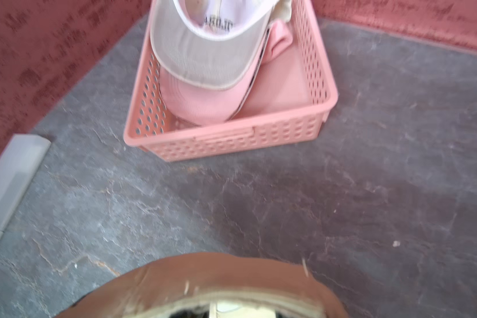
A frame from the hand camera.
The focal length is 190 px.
- The white cap seen at (206, 51), left of the hand or right of it?
= left
- How far into the scene is the white cap seen at (206, 51), counting from the camera (centimeters)?
= 31.5
- would 10 cm of forward travel leave the gripper short of the pink basket seen at (236, 140)
= yes
- How far should the hand move laterally to line up with the pink basket seen at (236, 140) (centimeters)?
= left: 0.6
